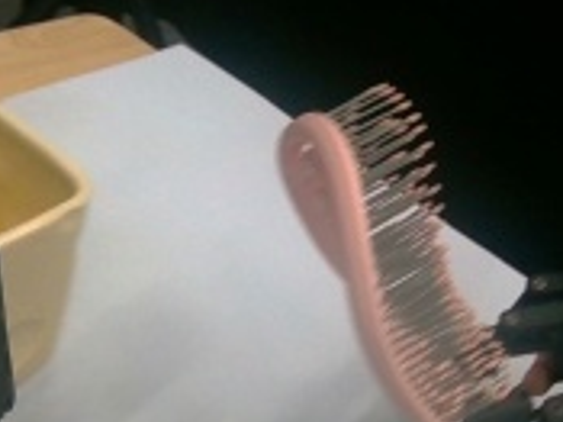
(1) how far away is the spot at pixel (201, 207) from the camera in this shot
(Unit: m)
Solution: Approximately 0.471 m
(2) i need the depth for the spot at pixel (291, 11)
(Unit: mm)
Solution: Approximately 1241 mm
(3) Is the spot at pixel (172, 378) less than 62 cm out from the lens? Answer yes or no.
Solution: Yes
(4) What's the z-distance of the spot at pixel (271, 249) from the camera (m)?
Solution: Approximately 0.463 m
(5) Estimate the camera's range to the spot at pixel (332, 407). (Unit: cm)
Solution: Approximately 38.0 cm
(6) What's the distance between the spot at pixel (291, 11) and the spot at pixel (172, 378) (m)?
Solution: Approximately 0.987 m
